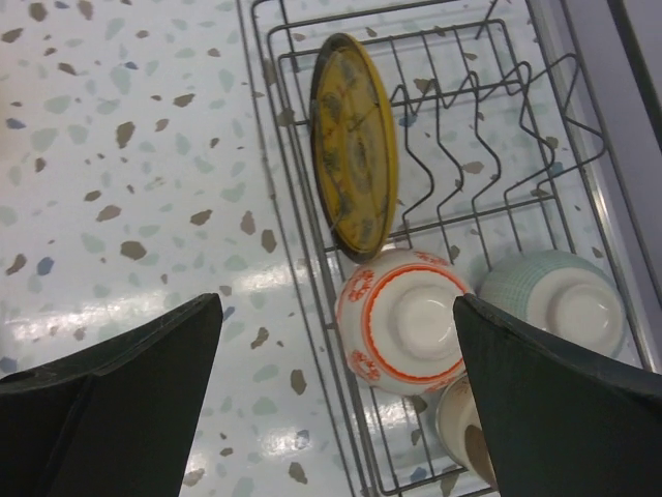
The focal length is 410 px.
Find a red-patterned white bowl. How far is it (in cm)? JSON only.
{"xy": [394, 305], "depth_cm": 26.9}
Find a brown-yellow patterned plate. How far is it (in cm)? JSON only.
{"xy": [353, 132], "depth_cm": 27.4}
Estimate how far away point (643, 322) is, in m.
0.368
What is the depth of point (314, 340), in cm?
33.9
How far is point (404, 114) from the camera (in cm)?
37.1
